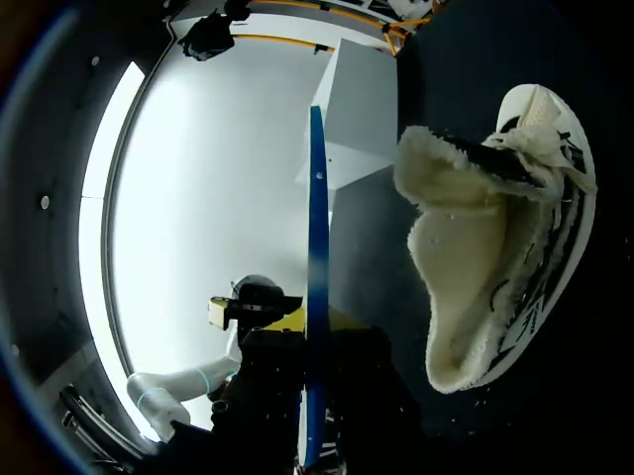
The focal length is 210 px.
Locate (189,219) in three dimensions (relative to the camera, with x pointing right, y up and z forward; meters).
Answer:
(-1.015, 0.126, 1.414)

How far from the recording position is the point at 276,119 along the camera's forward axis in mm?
1446

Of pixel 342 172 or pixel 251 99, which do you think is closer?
pixel 342 172

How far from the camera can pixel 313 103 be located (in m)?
0.638

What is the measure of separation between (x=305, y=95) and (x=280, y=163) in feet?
2.115

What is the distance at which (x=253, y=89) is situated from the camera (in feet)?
4.465

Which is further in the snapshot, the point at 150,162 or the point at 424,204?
the point at 150,162

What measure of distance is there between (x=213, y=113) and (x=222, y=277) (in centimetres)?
134.5

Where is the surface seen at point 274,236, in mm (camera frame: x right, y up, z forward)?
(-335, -6, 1557)

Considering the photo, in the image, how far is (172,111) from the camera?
4.109ft

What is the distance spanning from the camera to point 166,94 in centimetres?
120.4

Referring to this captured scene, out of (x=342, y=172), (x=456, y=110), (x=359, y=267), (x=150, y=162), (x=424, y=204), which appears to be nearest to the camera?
(x=424, y=204)

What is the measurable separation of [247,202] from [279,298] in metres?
1.352

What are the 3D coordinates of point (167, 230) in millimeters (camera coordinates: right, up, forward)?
(-1226, 42, 1376)

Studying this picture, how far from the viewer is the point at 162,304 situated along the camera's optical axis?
1371mm

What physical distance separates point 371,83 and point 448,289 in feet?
1.307

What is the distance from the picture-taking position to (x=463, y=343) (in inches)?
5.17

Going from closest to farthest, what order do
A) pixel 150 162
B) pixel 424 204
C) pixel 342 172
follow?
pixel 424 204 → pixel 342 172 → pixel 150 162

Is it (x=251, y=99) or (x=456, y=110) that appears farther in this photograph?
(x=251, y=99)

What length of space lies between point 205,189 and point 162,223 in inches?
18.79

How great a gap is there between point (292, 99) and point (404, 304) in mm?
1716

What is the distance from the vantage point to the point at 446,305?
0.136 meters

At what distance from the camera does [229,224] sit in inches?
58.39
